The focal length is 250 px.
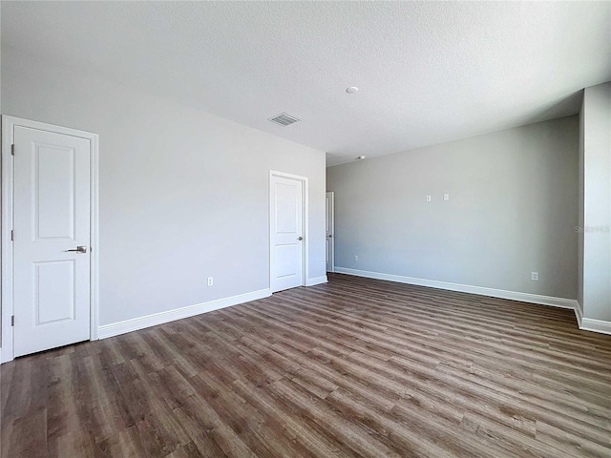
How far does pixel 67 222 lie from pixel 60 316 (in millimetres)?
939

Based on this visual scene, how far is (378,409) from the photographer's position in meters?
1.64

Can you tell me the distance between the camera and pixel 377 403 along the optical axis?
1705 mm

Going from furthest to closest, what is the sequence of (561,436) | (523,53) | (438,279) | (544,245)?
(438,279)
(544,245)
(523,53)
(561,436)

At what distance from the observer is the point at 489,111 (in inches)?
137

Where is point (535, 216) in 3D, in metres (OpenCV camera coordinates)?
(3.65, -0.21, 3.98)

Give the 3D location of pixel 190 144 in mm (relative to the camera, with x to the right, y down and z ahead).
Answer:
(-1556, -1143, 3381)

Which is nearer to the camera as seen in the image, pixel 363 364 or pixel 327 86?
pixel 363 364

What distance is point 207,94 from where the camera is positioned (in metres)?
3.02

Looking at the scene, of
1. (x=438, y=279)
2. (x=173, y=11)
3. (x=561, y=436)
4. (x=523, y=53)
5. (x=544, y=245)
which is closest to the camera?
(x=561, y=436)

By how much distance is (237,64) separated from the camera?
96.5 inches

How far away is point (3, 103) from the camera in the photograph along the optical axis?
2.24m

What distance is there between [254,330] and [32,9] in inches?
131

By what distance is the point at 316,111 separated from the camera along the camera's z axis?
3.46 metres

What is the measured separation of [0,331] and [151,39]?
2881 millimetres

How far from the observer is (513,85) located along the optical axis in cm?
282

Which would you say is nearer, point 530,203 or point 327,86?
point 327,86

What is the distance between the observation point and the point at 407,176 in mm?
5363

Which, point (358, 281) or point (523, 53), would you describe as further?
point (358, 281)

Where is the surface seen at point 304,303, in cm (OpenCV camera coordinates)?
(-2, 119, 396)

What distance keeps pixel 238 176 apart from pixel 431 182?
3.75m

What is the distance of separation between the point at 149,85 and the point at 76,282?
2269 millimetres

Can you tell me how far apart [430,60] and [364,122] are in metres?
1.48
